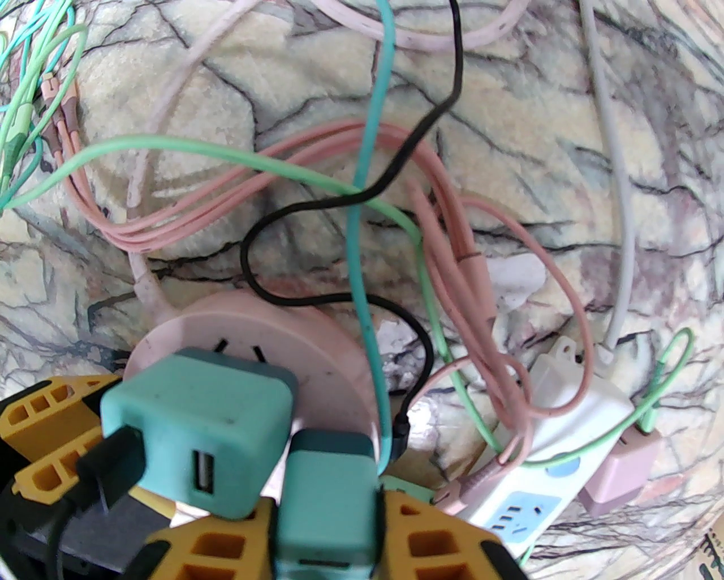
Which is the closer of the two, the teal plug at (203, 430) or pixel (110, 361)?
The teal plug at (203, 430)
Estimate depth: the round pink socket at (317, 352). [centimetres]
11.1 centimetres
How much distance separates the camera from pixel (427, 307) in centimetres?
13.7 centimetres
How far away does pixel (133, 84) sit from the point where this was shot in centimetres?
12.4 centimetres
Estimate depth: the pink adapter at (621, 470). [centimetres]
12.5 centimetres
